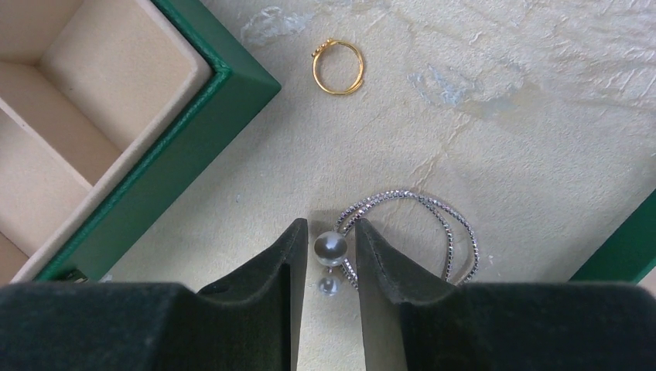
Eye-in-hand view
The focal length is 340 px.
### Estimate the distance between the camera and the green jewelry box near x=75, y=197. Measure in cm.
approx. 16.0 centimetres

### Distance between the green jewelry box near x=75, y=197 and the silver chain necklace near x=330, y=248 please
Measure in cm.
approx. 12.6 centimetres

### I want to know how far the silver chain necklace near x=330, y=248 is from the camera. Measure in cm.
approx. 15.1 centimetres

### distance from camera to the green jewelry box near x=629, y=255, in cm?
approx. 13.8 centimetres

